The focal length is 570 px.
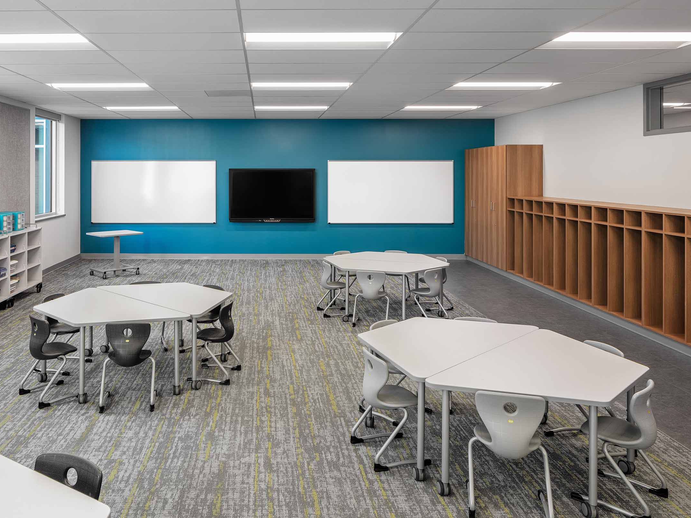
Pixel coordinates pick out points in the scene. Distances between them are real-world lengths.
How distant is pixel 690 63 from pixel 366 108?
16.9ft

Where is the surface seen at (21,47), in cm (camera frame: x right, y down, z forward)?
(-293, -192, 510)

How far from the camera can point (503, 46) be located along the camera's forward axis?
5.17m

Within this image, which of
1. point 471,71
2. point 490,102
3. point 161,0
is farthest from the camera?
point 490,102

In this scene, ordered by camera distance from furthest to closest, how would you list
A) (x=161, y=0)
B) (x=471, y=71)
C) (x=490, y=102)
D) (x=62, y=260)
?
(x=62, y=260) > (x=490, y=102) > (x=471, y=71) > (x=161, y=0)

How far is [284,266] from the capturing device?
37.2 feet

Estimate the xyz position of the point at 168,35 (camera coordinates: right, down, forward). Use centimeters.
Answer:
(-146, -185, 467)

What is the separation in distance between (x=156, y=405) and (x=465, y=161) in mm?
9202

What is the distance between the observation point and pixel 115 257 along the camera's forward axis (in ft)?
34.6

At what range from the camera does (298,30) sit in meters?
4.57

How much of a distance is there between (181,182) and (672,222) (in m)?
9.26

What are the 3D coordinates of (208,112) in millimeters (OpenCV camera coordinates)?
(-2549, -2713, 10495)

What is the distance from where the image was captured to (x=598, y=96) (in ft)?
26.7

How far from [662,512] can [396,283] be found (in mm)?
6756

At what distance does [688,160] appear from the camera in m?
6.36

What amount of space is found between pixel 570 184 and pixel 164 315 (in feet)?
22.4

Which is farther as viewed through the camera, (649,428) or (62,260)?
(62,260)

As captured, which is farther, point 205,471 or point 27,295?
point 27,295

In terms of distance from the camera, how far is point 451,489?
129 inches

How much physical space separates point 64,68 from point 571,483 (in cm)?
615

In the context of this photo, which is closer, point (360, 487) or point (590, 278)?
point (360, 487)

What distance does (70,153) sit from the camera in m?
11.2

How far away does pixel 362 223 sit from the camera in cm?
1231
